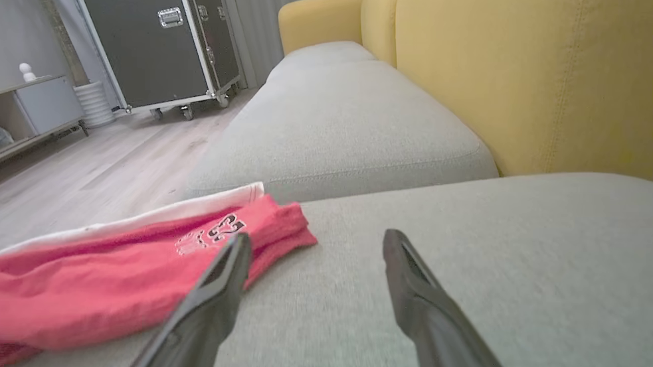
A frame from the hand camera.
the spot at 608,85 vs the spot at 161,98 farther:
The spot at 161,98.
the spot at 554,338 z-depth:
0.18 m.
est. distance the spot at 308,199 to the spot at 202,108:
2.61 m.
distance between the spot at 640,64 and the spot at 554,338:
0.42 m.
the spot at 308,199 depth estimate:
0.55 m.
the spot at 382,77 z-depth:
1.06 m.
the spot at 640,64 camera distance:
0.42 m.
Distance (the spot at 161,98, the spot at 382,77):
2.01 m.
